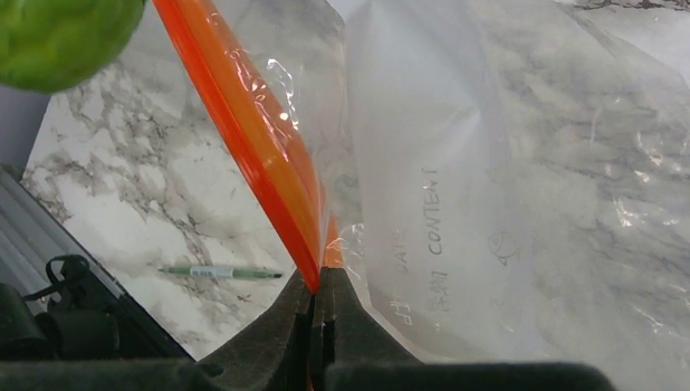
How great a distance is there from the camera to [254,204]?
15.47 inches

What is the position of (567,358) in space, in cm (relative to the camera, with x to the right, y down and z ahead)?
(12.7, 9.2, 27.0)

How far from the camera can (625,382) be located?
0.255 metres

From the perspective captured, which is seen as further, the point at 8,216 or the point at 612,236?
the point at 8,216

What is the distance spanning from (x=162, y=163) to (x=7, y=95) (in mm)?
265

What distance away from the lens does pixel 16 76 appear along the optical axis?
0.461 ft

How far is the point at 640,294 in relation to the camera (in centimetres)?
25.7

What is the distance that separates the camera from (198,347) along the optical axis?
1.342ft

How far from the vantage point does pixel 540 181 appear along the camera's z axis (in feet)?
0.944

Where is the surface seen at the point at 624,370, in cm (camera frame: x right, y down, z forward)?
(15.1, 9.4, 25.6)

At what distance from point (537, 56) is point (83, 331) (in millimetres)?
424

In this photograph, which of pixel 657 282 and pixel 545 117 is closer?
pixel 657 282

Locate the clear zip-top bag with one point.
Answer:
(536, 202)

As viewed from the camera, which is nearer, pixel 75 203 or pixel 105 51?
pixel 105 51

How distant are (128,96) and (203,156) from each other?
0.127m

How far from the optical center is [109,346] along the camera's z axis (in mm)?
438

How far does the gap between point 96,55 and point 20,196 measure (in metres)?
0.526

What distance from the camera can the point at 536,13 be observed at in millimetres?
299
